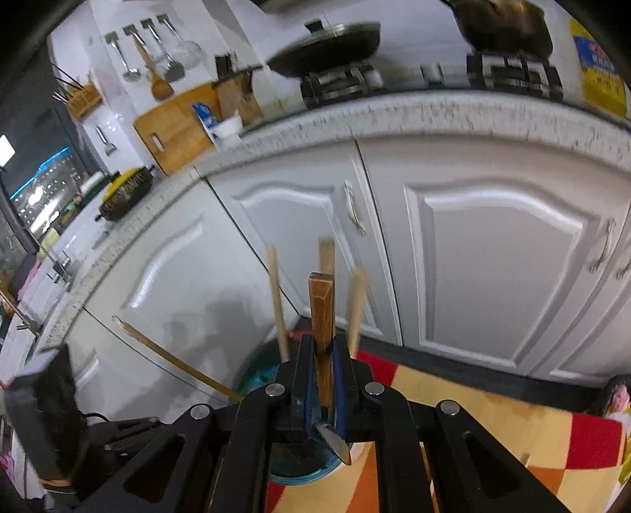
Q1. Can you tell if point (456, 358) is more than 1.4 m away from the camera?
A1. No

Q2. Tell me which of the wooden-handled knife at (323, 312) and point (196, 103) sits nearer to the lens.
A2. The wooden-handled knife at (323, 312)

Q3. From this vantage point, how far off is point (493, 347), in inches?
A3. Approx. 19.9 in

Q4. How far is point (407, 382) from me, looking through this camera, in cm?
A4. Approx. 27.1 cm

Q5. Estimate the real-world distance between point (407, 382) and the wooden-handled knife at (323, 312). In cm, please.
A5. Approx. 22.7 cm

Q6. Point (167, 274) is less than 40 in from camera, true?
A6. Yes

